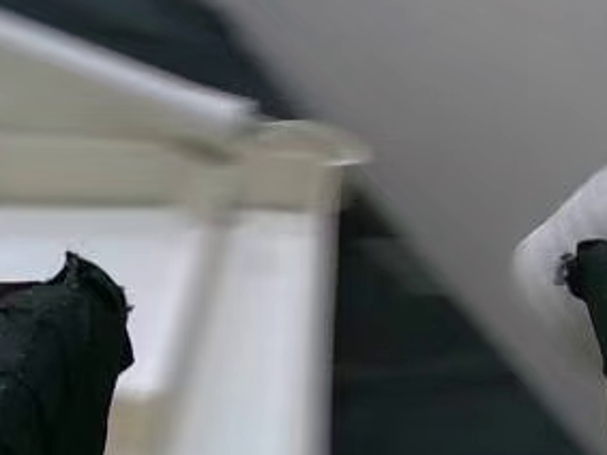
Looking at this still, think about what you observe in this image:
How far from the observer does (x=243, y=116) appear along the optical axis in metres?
0.477

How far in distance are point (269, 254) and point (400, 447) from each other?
12.3cm

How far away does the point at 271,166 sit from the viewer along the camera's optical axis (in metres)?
0.486

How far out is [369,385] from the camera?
15.75 inches

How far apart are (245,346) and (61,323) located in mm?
290

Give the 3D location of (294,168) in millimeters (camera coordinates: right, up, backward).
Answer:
(-5, 34, -497)

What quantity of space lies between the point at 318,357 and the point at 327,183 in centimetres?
12.7

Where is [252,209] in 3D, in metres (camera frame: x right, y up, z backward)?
(-0.027, 0.010, -0.461)

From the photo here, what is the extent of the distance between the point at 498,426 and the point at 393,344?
0.211ft

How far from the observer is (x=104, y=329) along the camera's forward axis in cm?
9.8

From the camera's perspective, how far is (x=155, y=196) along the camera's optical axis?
440 millimetres

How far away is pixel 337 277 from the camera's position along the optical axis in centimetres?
47.5

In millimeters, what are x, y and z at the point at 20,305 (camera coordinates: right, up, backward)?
(-28, -8, -88)

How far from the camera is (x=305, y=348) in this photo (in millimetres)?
374

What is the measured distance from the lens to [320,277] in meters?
0.429

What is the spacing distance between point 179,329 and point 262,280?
3.05 inches

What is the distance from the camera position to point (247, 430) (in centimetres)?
32.5
